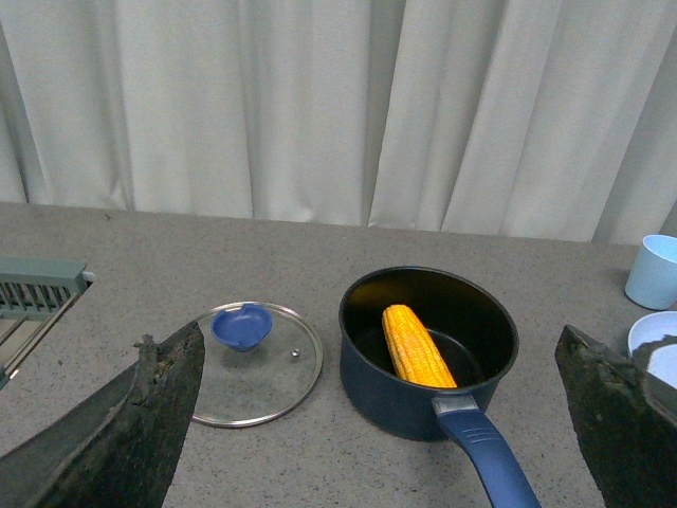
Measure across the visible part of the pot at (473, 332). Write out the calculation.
Actual size ≈ 13.7 cm
Edge pixels: (351, 401), (497, 382)
Apparent size = √((497 - 351)² + (401 - 382)²) = 147 px
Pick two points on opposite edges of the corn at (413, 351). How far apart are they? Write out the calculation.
Actual size ≈ 4.4 cm
Edge pixels: (394, 362), (432, 341)
Apparent size = √((432 - 394)² + (362 - 341)²) = 43 px
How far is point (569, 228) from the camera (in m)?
0.718
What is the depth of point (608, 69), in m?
0.575
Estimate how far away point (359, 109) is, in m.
0.605
